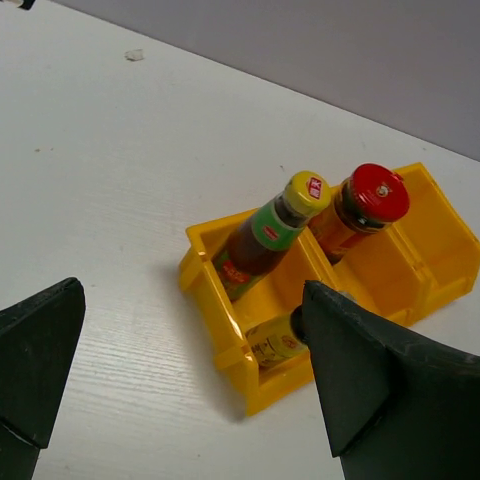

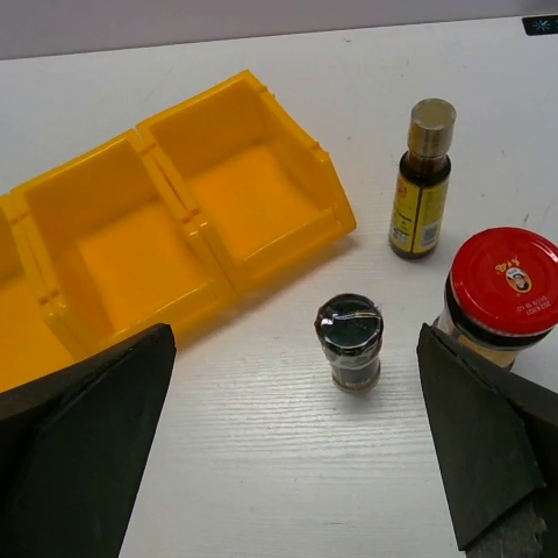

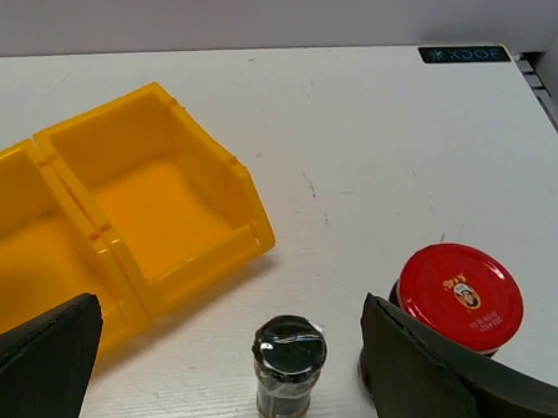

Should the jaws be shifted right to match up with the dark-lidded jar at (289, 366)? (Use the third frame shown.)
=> yes
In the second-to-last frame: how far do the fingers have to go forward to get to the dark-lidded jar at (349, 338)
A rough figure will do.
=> 0.07 meters
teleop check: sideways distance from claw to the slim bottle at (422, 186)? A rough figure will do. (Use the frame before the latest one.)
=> right 0.08 meters
